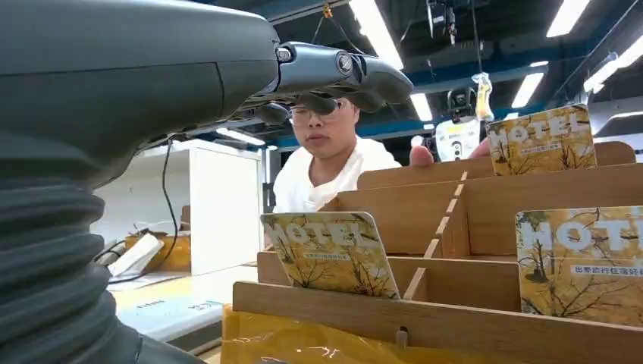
The camera is separated from pixel (258, 237) by 2.3 ft.
The camera is separated from pixel (137, 295) by 1.4 ft.
The camera is separated from pixel (481, 102) by 5.8 ft.
The camera is separated from pixel (182, 148) by 1.9 ft.
The camera is separated from pixel (450, 139) by 6.0 ft.
The camera is separated from pixel (450, 156) by 5.9 ft.
The camera sees pixel (459, 105) at a depth of 6.2 ft.
